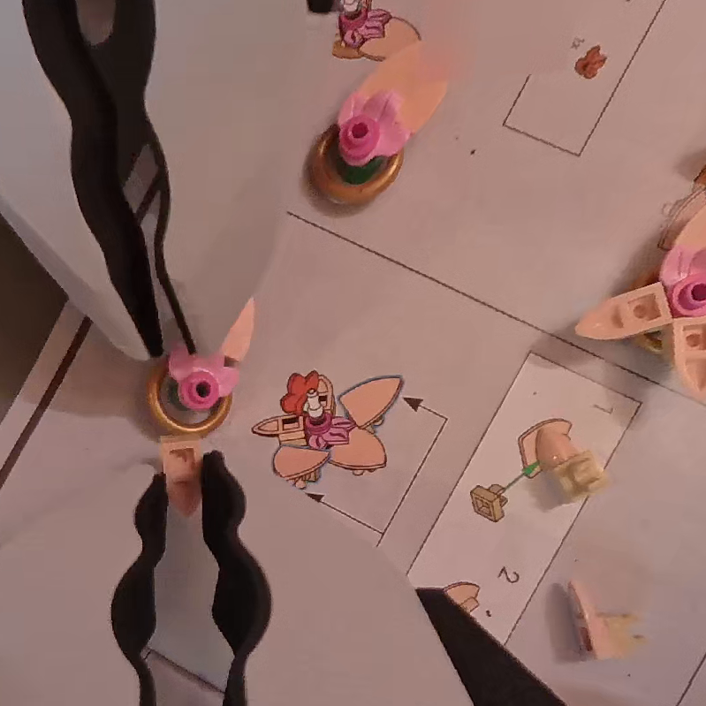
(1) is the point at x=545, y=408 nearer to camera compared to the point at x=45, y=63
Solution: no
(2) Q: distance between the instruction sheet located at x=451, y=320 and the point at x=45, y=63 (cm)? Round it. Don't use digits.
Solution: nine centimetres
(3) Distance from the point at x=392, y=293 to the point at x=322, y=394 (cm)? Round it. Don't use digits.
Solution: three centimetres
(4) Depth of the instruction sheet located at x=451, y=320 from the viewer (cm)? Round it. Don't use digits.
Solution: seventeen centimetres
